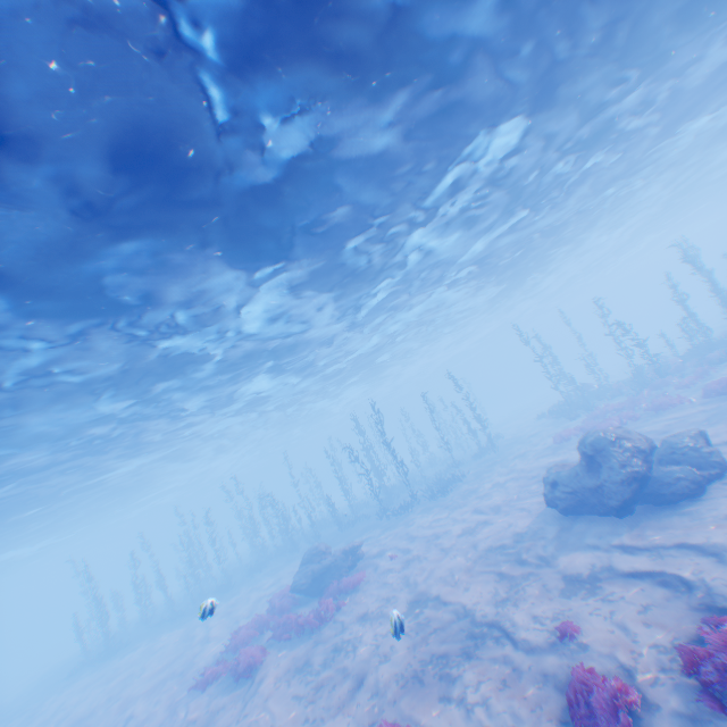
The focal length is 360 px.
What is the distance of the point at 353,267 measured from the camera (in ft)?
54.8

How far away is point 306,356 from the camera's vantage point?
25.7m

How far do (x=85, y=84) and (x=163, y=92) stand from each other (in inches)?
46.5

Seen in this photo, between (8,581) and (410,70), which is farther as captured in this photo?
(8,581)

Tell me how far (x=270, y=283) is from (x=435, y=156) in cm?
756

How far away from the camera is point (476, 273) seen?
2678 centimetres

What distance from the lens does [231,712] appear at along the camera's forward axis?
11.3 metres

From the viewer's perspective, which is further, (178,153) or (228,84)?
(178,153)

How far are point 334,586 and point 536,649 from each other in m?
10.6

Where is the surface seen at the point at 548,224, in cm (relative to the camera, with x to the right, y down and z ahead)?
(1230, -927, 2422)

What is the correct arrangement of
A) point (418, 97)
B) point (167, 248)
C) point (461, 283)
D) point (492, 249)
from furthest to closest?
point (461, 283) → point (492, 249) → point (167, 248) → point (418, 97)

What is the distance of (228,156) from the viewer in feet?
27.9

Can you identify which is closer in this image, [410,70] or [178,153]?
[178,153]

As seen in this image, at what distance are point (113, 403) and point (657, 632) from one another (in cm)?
2122

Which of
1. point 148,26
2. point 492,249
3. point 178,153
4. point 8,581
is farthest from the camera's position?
point 8,581

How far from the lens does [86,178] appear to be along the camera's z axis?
24.5ft

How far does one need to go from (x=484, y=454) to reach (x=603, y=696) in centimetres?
2629

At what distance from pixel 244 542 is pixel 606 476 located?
63.8m

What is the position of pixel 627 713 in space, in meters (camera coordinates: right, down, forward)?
(4.02, 5.34, 5.54)

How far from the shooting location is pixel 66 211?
790cm

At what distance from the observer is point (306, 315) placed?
19.1 m

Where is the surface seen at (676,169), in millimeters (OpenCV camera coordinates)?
(22936, -14194, 26641)

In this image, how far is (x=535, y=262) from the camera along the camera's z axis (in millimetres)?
32531
